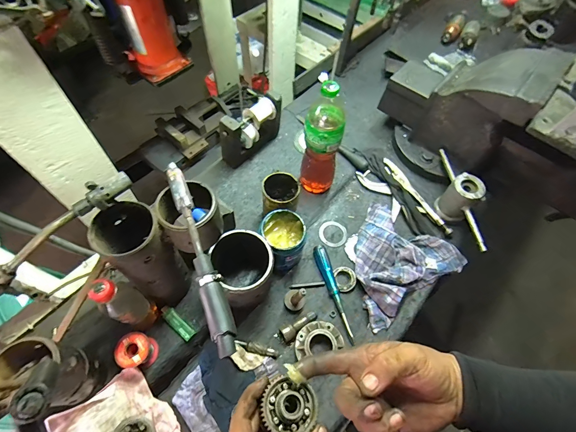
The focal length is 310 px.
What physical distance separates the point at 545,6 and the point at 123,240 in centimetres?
156.4

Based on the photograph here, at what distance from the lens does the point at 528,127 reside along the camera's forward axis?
0.53 metres

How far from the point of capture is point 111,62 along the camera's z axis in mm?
702

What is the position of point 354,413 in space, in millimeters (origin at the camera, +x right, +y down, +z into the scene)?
(65, 195, 305)

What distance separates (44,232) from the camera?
1.290 feet

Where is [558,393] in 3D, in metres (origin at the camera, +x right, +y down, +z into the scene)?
(0.272, 0.178, 0.310)

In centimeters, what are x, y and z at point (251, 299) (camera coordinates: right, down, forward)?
(-6.7, 15.2, 56.7)

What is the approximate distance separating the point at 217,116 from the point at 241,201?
1.363ft

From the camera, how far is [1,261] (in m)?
0.43

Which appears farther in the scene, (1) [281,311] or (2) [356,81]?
(2) [356,81]

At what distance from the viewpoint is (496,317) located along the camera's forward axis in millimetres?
1409

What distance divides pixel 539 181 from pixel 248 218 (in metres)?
0.65

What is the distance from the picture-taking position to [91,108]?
216.2 centimetres

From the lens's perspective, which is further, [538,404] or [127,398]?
[127,398]

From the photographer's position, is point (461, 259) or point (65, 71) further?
point (65, 71)

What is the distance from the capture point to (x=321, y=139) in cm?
59.1

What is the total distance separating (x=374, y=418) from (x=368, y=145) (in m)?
0.70

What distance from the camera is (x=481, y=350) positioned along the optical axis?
4.486 ft

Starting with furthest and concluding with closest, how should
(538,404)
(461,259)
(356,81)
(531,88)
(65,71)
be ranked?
(65,71) → (356,81) → (461,259) → (531,88) → (538,404)

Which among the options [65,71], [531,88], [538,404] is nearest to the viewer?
[538,404]

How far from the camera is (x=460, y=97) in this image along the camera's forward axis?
64.0 centimetres

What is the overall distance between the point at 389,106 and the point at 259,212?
442 mm

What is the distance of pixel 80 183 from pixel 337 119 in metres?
0.55
